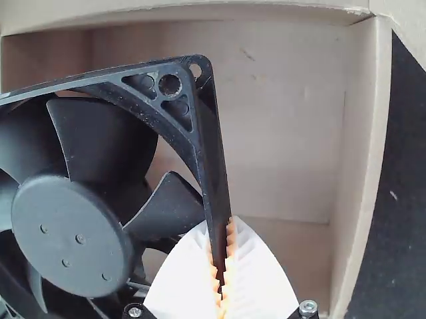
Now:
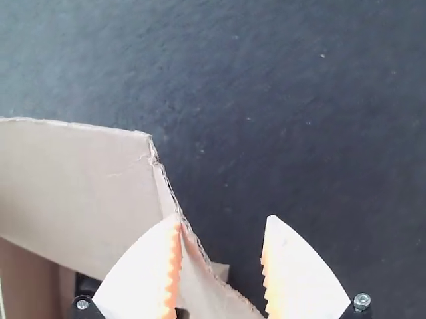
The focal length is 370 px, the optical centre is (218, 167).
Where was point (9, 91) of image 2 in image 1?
out of view
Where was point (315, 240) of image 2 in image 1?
out of view
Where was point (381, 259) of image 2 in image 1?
out of view
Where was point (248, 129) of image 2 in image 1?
out of view
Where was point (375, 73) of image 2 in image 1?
out of view
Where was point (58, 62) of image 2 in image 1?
out of view
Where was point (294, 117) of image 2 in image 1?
out of view
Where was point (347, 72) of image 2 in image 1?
out of view
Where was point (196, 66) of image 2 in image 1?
out of view
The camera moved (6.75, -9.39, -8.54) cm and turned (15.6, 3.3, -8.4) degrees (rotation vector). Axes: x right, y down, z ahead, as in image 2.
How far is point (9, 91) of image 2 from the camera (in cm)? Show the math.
In image 1: out of view, so can't triangulate
Depth by eye ≈ 34.0 cm
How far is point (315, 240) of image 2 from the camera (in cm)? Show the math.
In image 1: out of view, so can't triangulate
Depth by eye ≈ 27.0 cm
